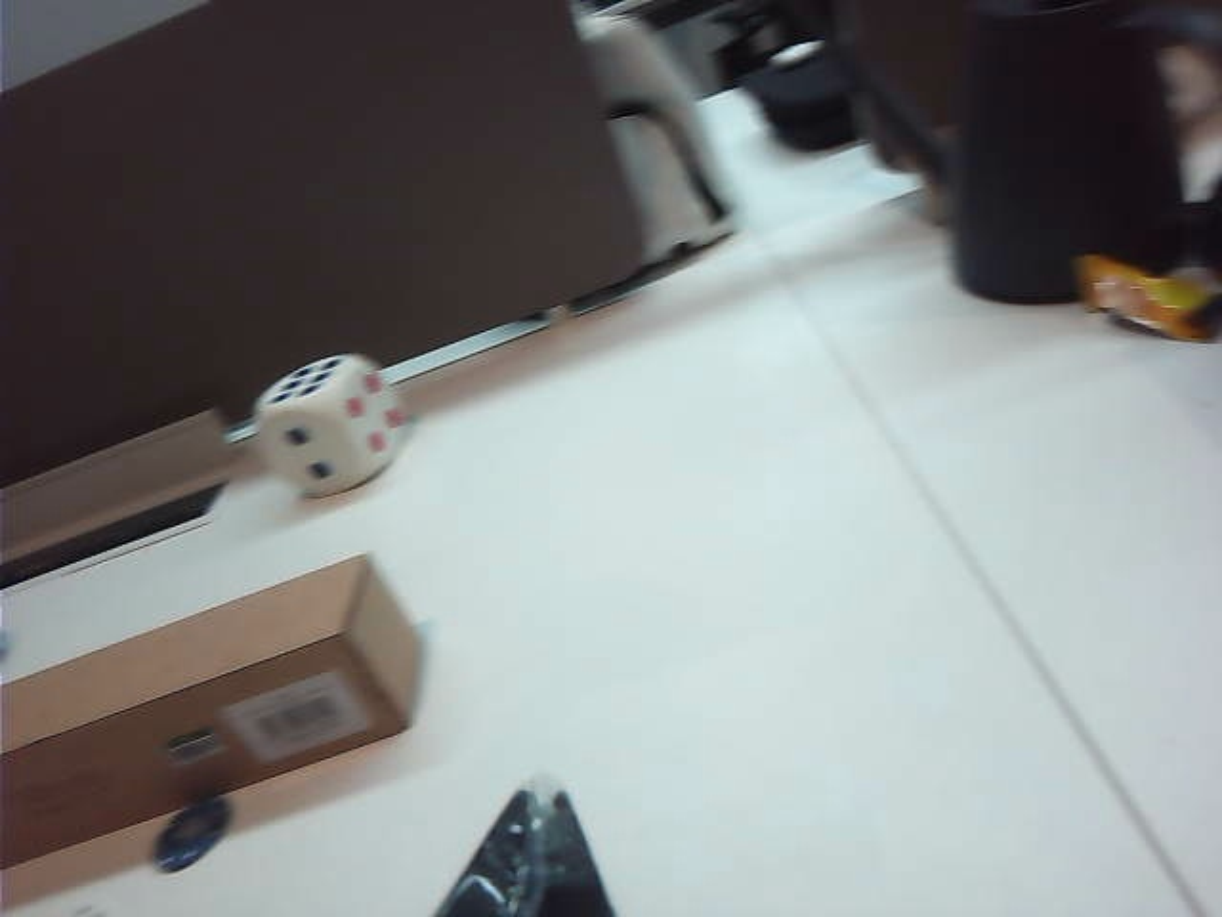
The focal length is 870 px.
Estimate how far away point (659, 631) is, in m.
0.423
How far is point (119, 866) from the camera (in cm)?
42.0
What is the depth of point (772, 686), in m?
0.371
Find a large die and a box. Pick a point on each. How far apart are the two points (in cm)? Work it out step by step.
Large die: pixel (329, 421), depth ≈ 64.0 cm
Box: pixel (252, 688), depth ≈ 40.7 cm
Gap in the image plane ≈ 14.1 cm
Depth gap = 64.0 − 40.7 = 23.3 cm
Straight-line distance = √(gap in the image plane² + depth gap²) = √(14.1² + 23.3²) = 27.2 cm
